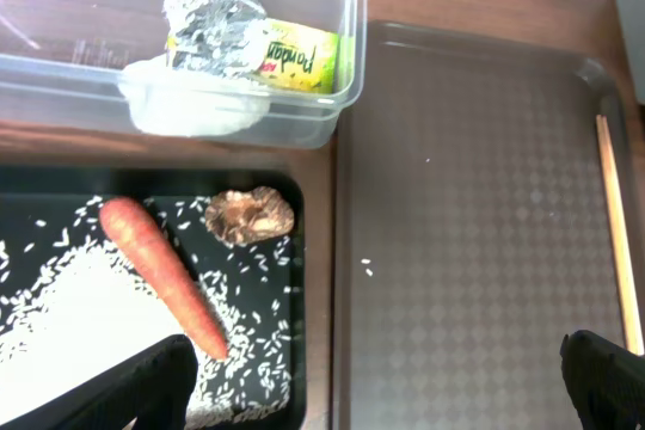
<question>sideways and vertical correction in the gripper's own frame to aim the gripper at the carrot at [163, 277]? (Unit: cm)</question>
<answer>left by 15.0; down by 8.4</answer>
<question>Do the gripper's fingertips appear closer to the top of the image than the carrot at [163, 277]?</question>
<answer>no</answer>
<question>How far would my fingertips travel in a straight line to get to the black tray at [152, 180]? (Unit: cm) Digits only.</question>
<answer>26.0</answer>
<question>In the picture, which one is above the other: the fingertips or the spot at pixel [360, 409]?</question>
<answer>the fingertips</answer>
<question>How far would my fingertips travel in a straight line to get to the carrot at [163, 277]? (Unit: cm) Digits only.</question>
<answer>22.7</answer>
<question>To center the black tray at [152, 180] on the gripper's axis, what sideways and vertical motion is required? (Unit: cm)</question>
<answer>left by 16.8; down by 3.0</answer>
